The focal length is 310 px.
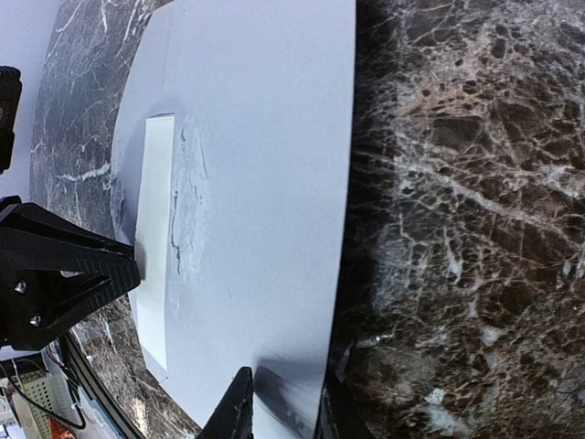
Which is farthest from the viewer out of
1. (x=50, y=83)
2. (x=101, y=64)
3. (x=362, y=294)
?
(x=50, y=83)

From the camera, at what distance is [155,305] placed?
151mm

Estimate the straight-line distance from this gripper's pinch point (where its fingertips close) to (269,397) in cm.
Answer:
1.7

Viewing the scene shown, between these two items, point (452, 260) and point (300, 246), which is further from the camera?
point (300, 246)

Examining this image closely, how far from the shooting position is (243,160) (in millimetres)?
107

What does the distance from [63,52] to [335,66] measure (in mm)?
407

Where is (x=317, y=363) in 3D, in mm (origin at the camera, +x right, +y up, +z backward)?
(10, -44, -90)

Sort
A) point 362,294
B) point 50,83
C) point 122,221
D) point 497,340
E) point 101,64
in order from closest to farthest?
point 497,340 < point 362,294 < point 122,221 < point 101,64 < point 50,83

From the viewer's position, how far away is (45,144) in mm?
335

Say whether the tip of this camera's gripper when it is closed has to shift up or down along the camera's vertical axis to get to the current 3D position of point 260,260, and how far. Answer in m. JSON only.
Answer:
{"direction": "up", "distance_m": 0.039}

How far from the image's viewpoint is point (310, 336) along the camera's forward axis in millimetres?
92

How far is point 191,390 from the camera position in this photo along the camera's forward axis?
0.457 ft

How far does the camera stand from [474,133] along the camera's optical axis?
65 millimetres

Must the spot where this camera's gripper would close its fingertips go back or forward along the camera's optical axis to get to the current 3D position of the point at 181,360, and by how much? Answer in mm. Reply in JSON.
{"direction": "forward", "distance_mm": 48}

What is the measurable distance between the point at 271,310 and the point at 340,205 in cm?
4.2

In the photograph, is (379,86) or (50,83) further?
(50,83)

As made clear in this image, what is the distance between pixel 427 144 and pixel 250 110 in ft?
0.198

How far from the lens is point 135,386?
190 mm

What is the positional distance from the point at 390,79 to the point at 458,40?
0.074ft

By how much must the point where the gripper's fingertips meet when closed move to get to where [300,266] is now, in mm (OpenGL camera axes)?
(5, 38, 0)

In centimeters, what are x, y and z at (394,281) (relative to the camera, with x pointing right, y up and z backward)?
(3.0, -1.6, -8.0)

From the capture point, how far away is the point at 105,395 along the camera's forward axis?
244 millimetres

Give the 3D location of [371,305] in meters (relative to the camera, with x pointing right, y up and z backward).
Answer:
(0.025, -0.024, -0.085)

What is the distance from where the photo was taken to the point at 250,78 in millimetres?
104

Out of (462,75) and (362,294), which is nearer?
(462,75)

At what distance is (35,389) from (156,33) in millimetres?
811

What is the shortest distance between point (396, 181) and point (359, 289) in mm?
32
